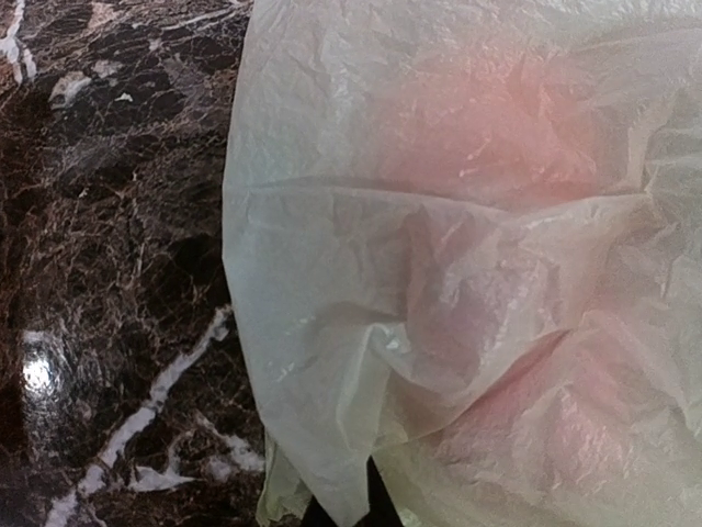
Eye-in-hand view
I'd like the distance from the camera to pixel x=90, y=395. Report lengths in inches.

Somewhere near 3.5 inches.

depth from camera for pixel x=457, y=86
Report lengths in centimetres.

The camera is 12.8 centimetres from pixel x=457, y=86.

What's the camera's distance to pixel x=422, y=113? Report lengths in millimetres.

Maybe 123 millimetres.

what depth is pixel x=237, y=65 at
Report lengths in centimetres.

Depth: 12.1 centimetres.

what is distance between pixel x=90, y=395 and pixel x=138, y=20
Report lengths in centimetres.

13.2 centimetres

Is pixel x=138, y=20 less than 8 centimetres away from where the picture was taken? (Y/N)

N.

